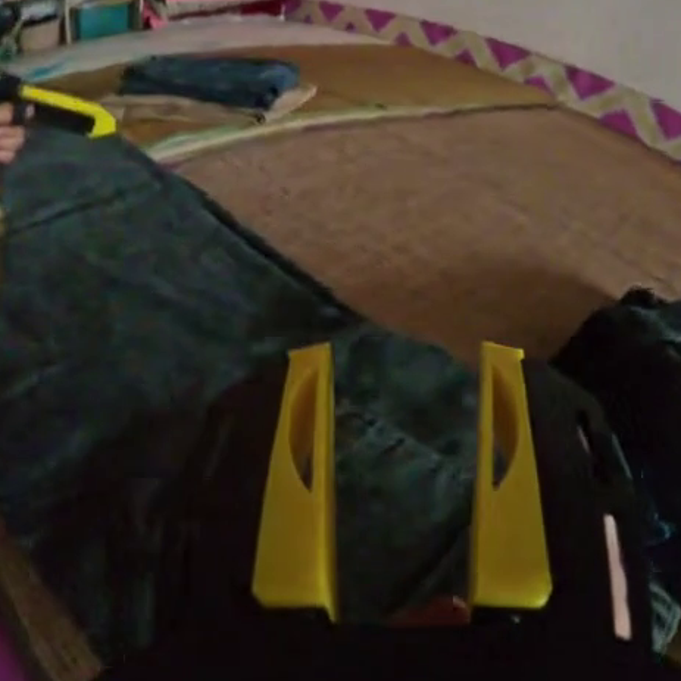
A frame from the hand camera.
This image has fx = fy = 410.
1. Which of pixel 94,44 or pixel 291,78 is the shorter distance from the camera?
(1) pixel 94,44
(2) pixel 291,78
2
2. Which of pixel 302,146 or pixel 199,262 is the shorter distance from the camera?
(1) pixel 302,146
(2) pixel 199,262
2
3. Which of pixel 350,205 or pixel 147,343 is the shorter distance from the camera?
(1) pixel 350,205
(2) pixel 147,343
2
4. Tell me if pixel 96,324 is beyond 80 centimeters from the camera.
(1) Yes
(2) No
2
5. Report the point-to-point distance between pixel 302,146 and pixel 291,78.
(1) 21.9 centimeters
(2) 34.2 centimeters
1
